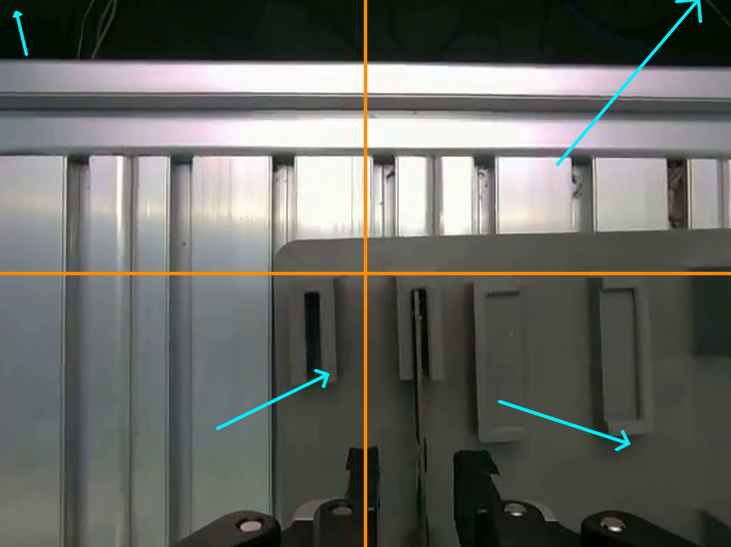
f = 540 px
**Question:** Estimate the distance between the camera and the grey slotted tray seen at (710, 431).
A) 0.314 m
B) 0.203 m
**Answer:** B

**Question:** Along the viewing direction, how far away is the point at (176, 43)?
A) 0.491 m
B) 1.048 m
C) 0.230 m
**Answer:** B

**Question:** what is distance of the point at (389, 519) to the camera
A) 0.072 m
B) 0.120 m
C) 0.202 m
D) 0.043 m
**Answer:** C

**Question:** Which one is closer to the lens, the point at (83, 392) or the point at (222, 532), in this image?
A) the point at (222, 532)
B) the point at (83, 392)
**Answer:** A

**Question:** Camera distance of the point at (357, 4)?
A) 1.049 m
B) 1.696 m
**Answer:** A

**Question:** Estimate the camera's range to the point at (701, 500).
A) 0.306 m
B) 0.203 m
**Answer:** B

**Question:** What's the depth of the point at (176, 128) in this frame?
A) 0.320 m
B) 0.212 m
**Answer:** B

